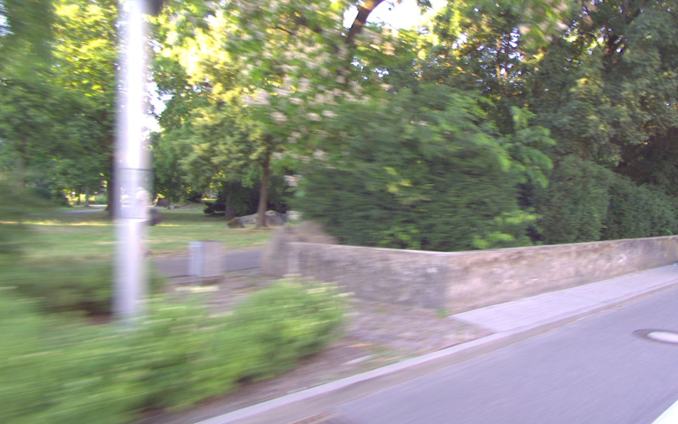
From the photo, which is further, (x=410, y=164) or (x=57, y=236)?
(x=57, y=236)

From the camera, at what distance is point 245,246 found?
48.3 feet

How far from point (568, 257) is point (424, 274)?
358 centimetres

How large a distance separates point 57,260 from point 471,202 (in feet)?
20.6

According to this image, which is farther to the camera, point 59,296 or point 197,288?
point 197,288

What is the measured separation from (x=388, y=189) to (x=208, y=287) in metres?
3.28

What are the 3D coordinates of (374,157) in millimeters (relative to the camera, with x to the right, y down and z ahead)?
(639, -926, 8068)

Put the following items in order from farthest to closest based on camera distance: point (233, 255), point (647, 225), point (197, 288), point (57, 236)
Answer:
point (57, 236)
point (647, 225)
point (233, 255)
point (197, 288)

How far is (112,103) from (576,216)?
28097mm

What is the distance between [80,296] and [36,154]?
2987 centimetres

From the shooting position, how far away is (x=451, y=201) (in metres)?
7.66

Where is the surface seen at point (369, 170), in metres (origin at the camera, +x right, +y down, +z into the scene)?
(0.52, -0.67, 7.64)

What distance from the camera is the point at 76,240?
54.7ft

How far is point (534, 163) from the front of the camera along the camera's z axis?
11.9m

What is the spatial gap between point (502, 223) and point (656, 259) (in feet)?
19.9

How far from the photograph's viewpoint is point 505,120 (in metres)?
15.3

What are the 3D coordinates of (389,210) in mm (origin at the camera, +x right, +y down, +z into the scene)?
(858, -32, 7695)

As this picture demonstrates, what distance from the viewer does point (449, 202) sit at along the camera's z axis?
7623 millimetres

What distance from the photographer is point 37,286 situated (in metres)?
4.88

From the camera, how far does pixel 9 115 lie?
19105 mm

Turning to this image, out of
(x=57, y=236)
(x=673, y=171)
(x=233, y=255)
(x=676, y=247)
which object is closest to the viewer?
(x=233, y=255)

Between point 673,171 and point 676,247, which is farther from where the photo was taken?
point 673,171

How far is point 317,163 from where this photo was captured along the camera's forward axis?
330 inches
